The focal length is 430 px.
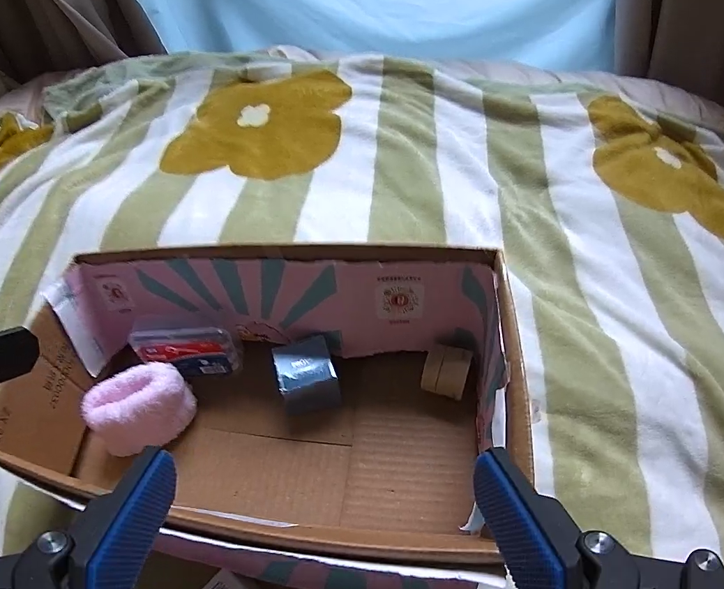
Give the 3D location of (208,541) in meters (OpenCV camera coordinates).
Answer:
(-0.062, 0.101, 0.147)

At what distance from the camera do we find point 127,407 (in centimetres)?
24.6

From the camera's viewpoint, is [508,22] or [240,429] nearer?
[240,429]

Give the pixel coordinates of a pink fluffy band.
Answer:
[140, 405]

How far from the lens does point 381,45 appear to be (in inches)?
34.30

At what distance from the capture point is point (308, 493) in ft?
0.830

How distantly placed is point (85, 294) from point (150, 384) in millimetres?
109

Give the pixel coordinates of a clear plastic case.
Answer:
(189, 347)

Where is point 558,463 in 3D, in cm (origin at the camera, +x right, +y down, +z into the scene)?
(13.2, 10.7, 24.6)

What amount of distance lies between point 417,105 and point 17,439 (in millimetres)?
578

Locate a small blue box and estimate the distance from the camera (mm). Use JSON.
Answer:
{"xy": [305, 382], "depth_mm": 273}

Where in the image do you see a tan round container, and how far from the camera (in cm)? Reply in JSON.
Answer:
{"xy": [447, 371], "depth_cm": 27.4}

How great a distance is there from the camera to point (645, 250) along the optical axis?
369mm

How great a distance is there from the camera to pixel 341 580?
0.619 ft

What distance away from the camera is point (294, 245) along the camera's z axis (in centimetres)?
26.0

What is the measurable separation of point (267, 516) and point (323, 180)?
0.336 metres

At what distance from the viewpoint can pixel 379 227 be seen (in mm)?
392

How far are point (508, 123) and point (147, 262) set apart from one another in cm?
47.8

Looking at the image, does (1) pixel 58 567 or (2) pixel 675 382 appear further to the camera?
(2) pixel 675 382

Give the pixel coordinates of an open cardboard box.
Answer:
(321, 527)

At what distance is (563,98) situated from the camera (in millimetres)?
530

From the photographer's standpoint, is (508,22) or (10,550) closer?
(10,550)
